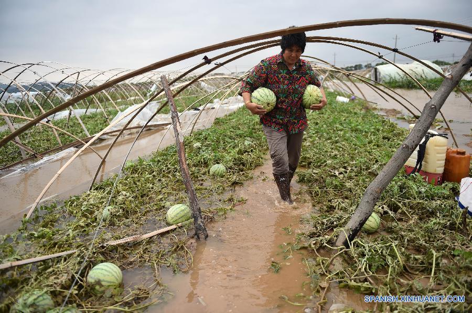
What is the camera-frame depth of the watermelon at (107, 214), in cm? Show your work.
Edge pixels: (109, 205), (104, 220)
True size across the line of sight ≈ 21.5 cm
Size in the image = √((109 - 104)² + (220 - 205)²) = 16 px
Focal length ≈ 270 px
Distance = focal length × true size / size in the image = 270 × 21.5 / 16 = 362.8 cm
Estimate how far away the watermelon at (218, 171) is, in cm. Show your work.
Edge pixels: (209, 170), (226, 170)
True size across the line of sight ≈ 32.5 cm
Size in the image = 226 - 209 = 17 px
Distance = focal length × true size / size in the image = 270 × 32.5 / 17 = 516.2 cm
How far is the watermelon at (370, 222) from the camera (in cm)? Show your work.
Edge pixels: (376, 213), (364, 231)
True size across the line of sight ≈ 25.0 cm
Size in the image = √((376 - 364)² + (231 - 213)²) = 22 px
Distance = focal length × true size / size in the image = 270 × 25.0 / 22 = 306.8 cm
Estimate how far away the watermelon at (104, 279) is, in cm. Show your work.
Edge pixels: (86, 279), (122, 279)
True size across the line of sight ≈ 33.3 cm
Size in the image = 122 - 86 = 36 px
Distance = focal length × true size / size in the image = 270 × 33.3 / 36 = 249.8 cm
